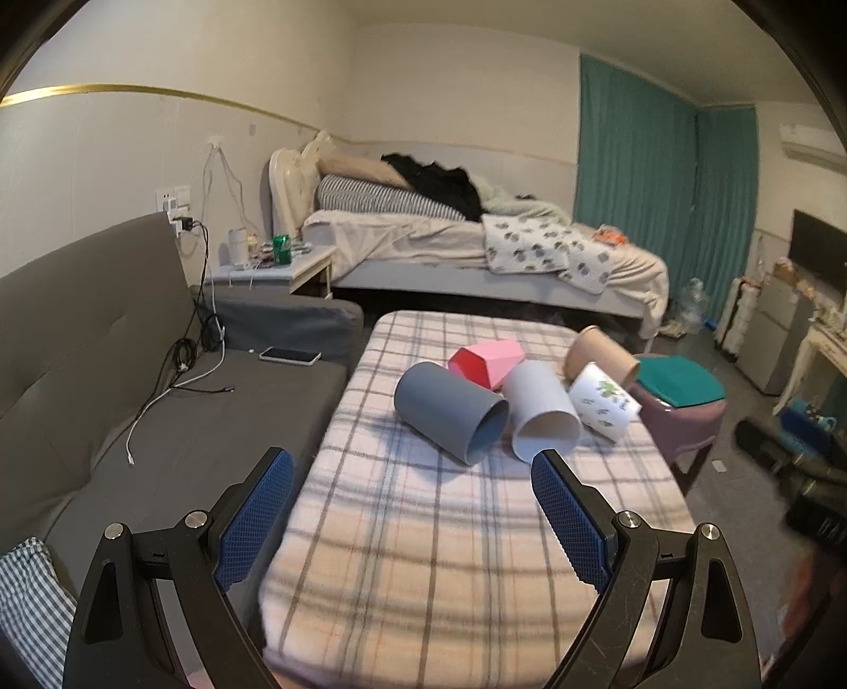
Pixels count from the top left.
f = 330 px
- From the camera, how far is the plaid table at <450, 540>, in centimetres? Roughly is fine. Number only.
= 23
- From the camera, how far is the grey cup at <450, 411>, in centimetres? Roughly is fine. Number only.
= 29
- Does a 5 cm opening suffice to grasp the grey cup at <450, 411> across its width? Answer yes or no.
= no
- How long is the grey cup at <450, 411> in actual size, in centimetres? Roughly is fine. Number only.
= 12
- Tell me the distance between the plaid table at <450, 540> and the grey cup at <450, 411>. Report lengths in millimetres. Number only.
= 113
